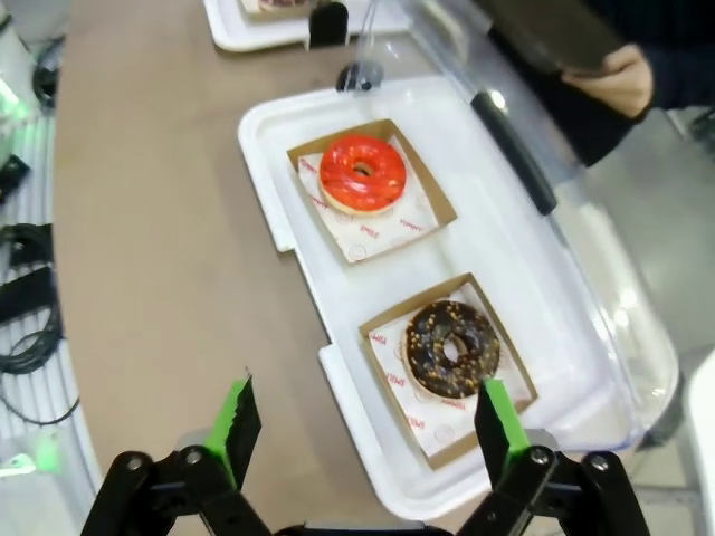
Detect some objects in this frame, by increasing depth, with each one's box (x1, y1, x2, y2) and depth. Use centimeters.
- clear plastic lid: [337, 0, 678, 450], 27.7 cm
- chocolate donut: [403, 300, 500, 399], 36.0 cm
- red frosted donut: [320, 134, 407, 216], 39.5 cm
- white plastic tray: [238, 76, 638, 519], 43.1 cm
- cardboard tray: [287, 118, 457, 262], 43.8 cm
- white plastic tray: [203, 0, 408, 52], 48.5 cm

